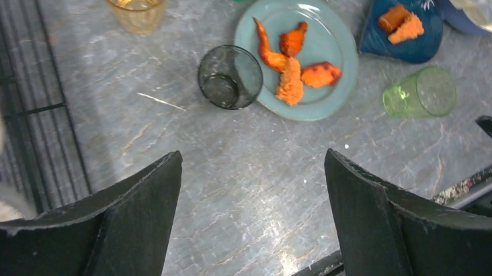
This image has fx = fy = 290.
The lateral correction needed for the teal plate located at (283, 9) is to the right.
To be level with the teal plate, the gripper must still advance 0.371 m.
